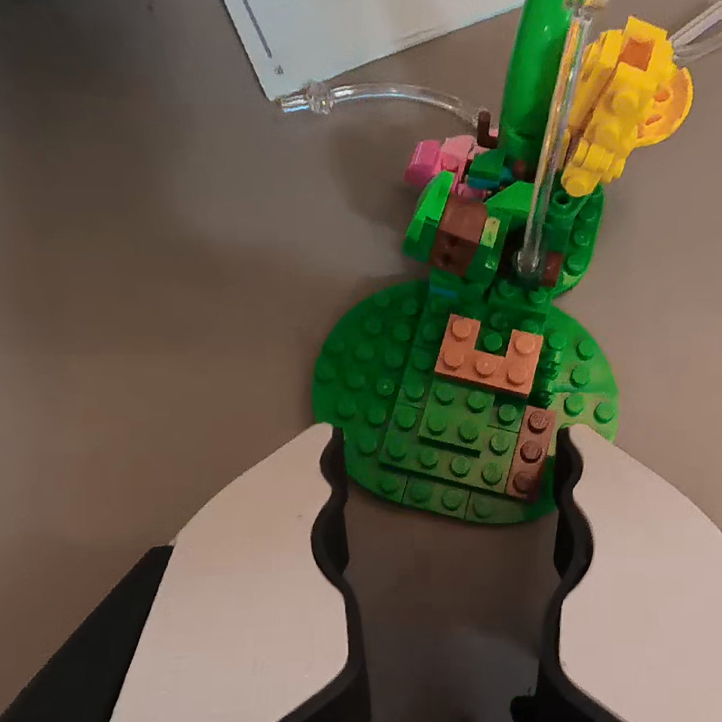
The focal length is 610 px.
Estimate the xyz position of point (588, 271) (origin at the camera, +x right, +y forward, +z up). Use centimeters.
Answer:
(6.5, 17.0, 2.4)

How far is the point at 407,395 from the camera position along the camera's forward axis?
155 mm

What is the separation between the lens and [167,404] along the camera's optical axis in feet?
0.58

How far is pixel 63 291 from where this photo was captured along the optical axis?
0.645 feet

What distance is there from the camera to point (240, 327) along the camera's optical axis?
18.2cm

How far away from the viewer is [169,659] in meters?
0.07

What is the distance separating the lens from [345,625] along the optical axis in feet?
0.25

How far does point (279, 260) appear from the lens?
189 mm

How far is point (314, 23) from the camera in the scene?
0.22 metres

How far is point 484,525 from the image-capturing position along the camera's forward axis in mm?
146

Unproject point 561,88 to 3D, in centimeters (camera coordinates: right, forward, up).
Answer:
(3.9, 12.0, 4.9)

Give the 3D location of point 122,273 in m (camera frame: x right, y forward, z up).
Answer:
(-0.066, 0.196, 0.022)
